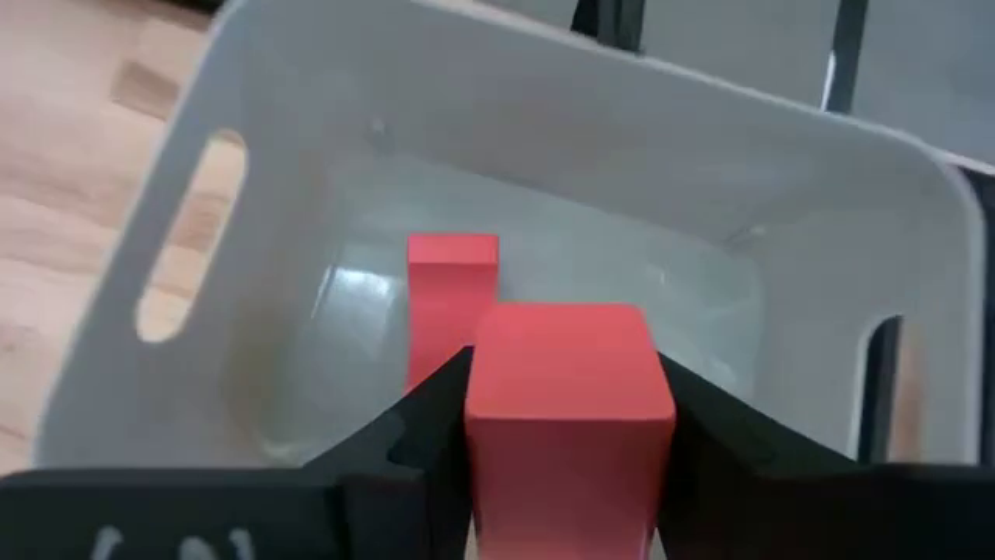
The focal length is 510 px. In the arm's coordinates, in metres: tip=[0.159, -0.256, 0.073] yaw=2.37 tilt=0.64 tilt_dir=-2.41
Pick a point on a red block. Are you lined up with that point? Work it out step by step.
Red block: pixel (568, 395)
Going straight down, the gripper lands at: (552, 368)
Error right in the image: about -0.002 m
Error up in the image: about -0.008 m
Image right, in the arm's axes = (cos(yaw), sin(yaw)) = (cos(2.37), sin(2.37)) = (-0.717, 0.697)
Image up, in the arm's axes = (-sin(yaw), cos(yaw)) = (-0.697, -0.717)
Move = error right * image right + error up * image up = -0.002 * (-0.717, 0.697) + (-0.008) * (-0.697, -0.717) = (0.007, 0.004) m
New position = tip + move = (0.159, -0.256) + (0.007, 0.004) = (0.166, -0.252) m
Distance to move = sqrt(0.007^2 + 0.004^2) = 0.008 m
Lined up (within 0.02 m)? 0.008 < 0.02, so yes
